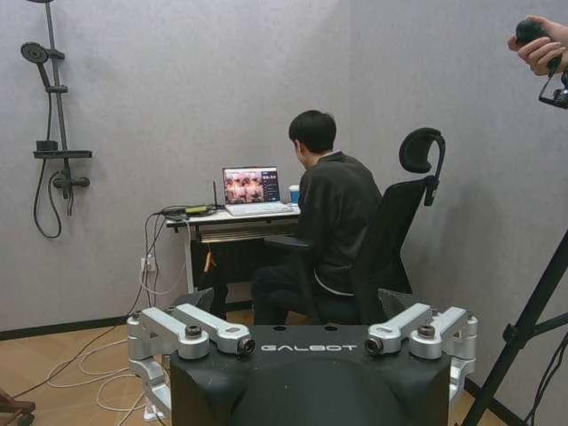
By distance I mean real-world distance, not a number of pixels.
Straight-line distance, the point at (361, 79) to the point at (319, 179): 1.23m.
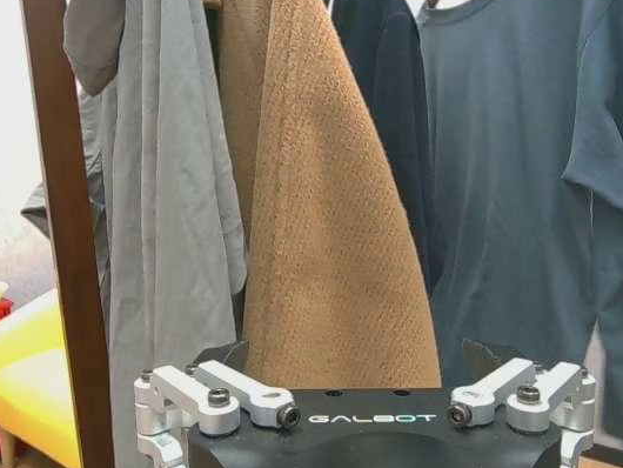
Straight-line distance, the point at (403, 87) to the tan coat seen at (319, 189): 0.16m.
